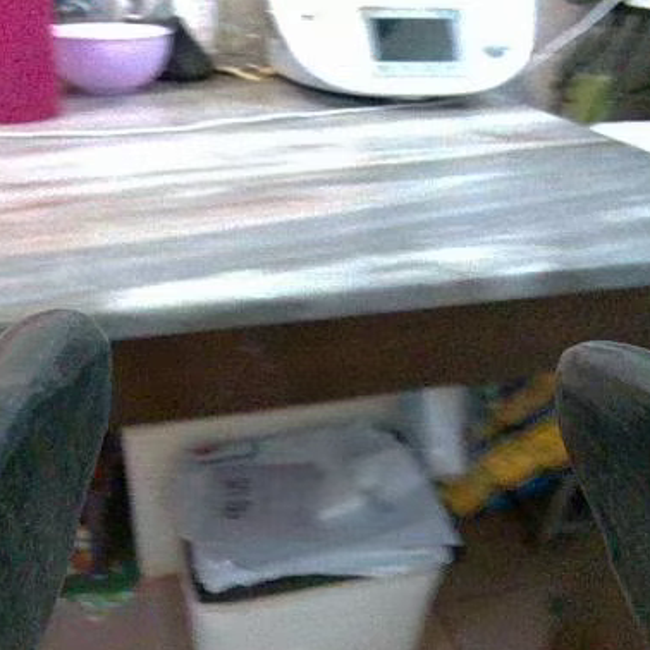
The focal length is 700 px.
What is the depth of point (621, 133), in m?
0.674
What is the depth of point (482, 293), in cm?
35.2
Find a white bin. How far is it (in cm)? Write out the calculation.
Position in the image: (274, 643)
Opposite edges: (194, 635), (421, 632)
Size in pixels = sqrt((421 - 194)^2 + (635 - 632)^2) = 227 px
True size: about 28.8 cm
Depth = focal length * true size / size in pixels = 700 * 28.8 / 227 = 88.8 cm
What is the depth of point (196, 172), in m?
0.485
